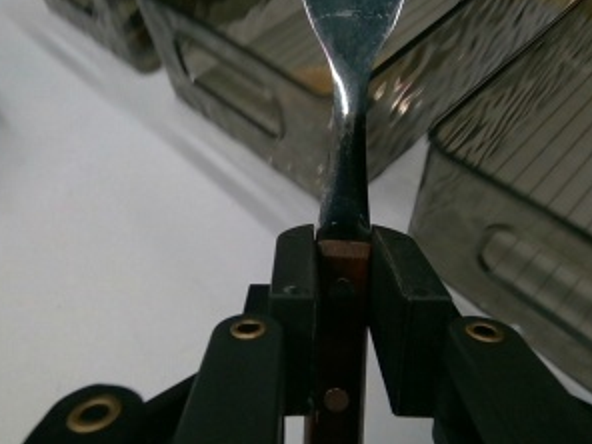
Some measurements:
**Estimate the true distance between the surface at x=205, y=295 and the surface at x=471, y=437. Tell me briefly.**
~16.4 cm

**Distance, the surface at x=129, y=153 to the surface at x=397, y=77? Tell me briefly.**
About 16.9 cm, straight-line.

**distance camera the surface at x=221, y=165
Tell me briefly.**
Close to 25.6 cm.

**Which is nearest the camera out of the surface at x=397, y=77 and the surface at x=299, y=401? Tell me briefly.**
It's the surface at x=299, y=401.

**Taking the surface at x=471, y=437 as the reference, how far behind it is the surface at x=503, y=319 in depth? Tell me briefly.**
The gap is 12.3 cm.

